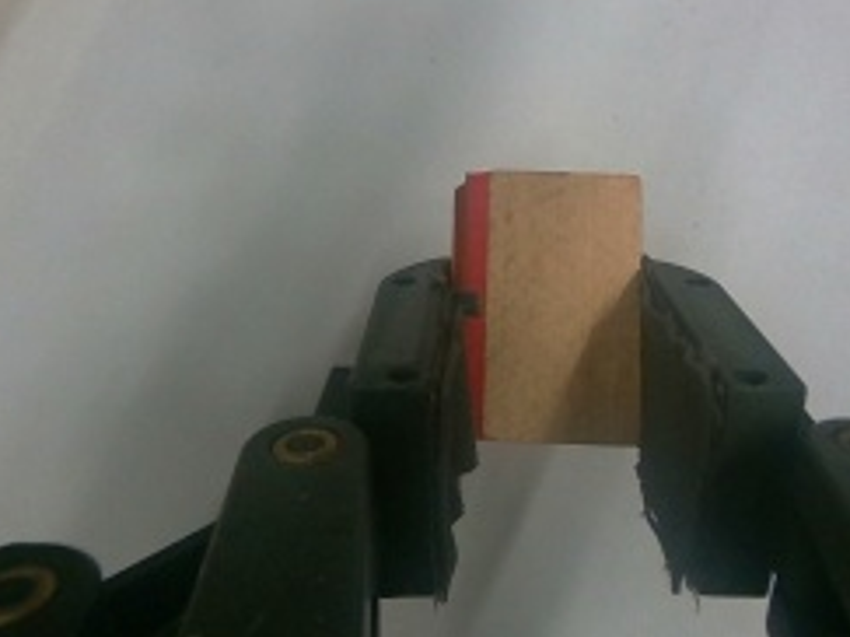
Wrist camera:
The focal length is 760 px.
1. Find the depth of the small wooden block seen at 547,222. I need it in mm. Roughly is fine. Tell me briefly.
About 86 millimeters from the camera.
2. What does the small wooden block seen at 547,222 measure across (mm)? Roughly is fine. Answer in a sentence.
It measures about 18 millimeters.
3. Along whichever side is longest, how long is the small wooden block seen at 547,222 (mm)? Roughly is fine. Tell me briefly.
30 millimeters or so.
